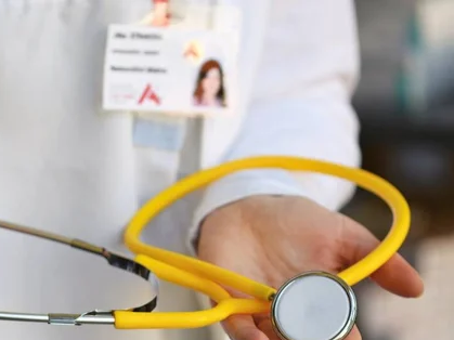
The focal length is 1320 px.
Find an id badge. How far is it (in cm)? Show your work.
Pixel: (170, 69)
Edge pixels: (104, 69), (236, 70)
Span in pixels = √((236 − 104)² + (70 − 69)²) = 132 px
Physical span ≈ 8.2 cm
Distance = focal length × physical span / span in pixels = 1320 × 8.2 / 132 = 82.0 cm
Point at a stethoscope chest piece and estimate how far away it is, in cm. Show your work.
Pixel: (313, 311)
Edge pixels: (273, 325), (354, 297)
Span in pixels = √((354 − 273)² + (325 − 297)²) = 86 px
Physical span ≈ 4.5 cm
Distance = focal length × physical span / span in pixels = 1320 × 4.5 / 86 = 69.1 cm
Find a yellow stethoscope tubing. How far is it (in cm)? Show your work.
Pixel: (232, 279)
Edge pixels: (115, 312), (401, 195)
Span in pixels = √((401 − 115)² + (312 − 195)²) = 309 px
Physical span ≈ 17.5 cm
Distance = focal length × physical span / span in pixels = 1320 × 17.5 / 309 = 74.8 cm
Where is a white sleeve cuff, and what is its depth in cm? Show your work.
Pixel: (240, 192)
Edge pixels: (193, 216), (288, 173)
Span in pixels = √((288 − 193)² + (216 − 173)²) = 104 px
Physical span ≈ 6.5 cm
Distance = focal length × physical span / span in pixels = 1320 × 6.5 / 104 = 82.5 cm
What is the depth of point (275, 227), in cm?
77.8
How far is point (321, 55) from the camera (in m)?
0.91
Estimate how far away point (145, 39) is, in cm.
81.2
